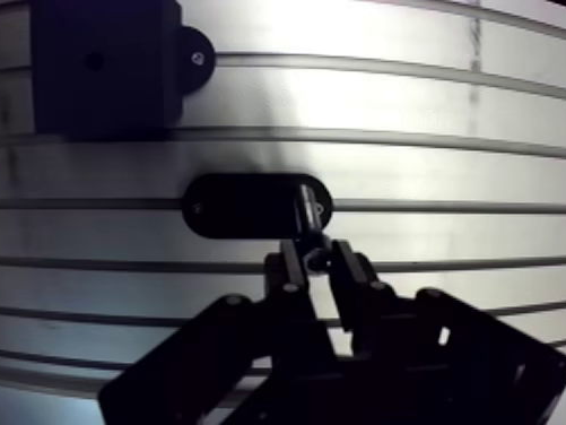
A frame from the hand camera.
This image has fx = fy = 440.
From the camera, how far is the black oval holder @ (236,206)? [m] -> That's 0.290 metres.
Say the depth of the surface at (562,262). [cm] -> I'd estimate 35.3 centimetres.
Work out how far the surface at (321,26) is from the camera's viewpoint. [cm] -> 26.8 centimetres.
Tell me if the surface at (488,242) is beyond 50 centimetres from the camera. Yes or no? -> no
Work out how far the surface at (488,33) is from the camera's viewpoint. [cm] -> It's 27.7 centimetres away.
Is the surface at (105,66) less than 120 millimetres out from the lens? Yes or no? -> no
